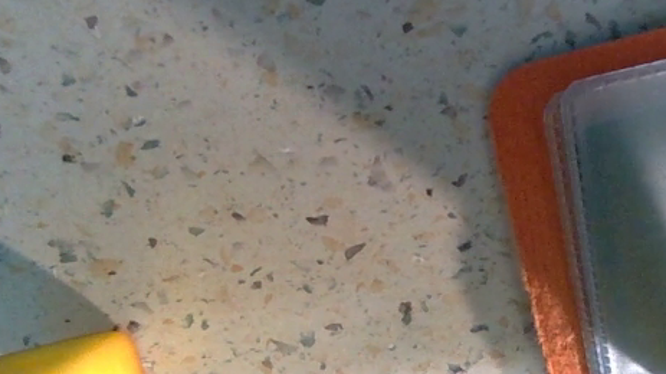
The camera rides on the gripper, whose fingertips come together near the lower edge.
To aim the arm at the card holder at (527, 249), jog it 18mm right and 20mm up.
From where the picture was taken, the card holder at (527, 249) is about 88mm away.
